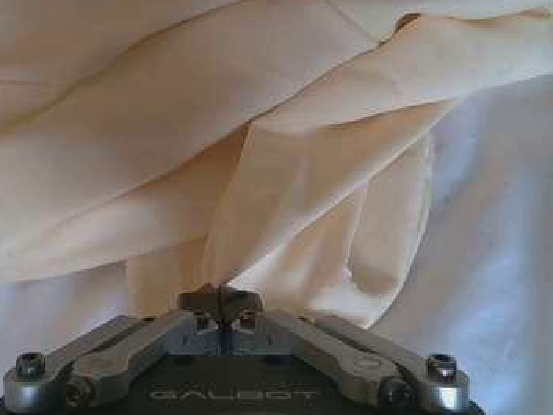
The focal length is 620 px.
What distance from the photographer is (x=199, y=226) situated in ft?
0.835

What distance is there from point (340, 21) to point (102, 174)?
0.363ft

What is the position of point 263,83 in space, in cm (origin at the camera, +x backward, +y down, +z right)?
(-23.7, -4.8, -0.5)

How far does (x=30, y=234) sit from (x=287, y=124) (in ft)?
0.363

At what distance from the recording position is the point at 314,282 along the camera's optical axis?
23.9 cm

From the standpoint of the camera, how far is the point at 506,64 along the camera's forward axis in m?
0.260

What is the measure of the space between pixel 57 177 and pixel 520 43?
195 mm

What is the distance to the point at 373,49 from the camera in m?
0.245

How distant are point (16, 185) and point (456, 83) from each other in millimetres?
180

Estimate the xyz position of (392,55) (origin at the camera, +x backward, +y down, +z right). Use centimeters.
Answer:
(-24.5, -6.0, 4.5)

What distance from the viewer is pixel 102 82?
0.796ft

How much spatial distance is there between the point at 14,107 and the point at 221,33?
92mm

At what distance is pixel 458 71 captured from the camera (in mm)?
252

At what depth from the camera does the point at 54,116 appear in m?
0.236

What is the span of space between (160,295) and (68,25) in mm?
122

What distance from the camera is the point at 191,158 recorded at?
0.247 meters

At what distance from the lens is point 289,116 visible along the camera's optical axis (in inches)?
9.46

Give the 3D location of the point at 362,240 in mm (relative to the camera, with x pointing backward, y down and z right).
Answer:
(-249, 13, 33)
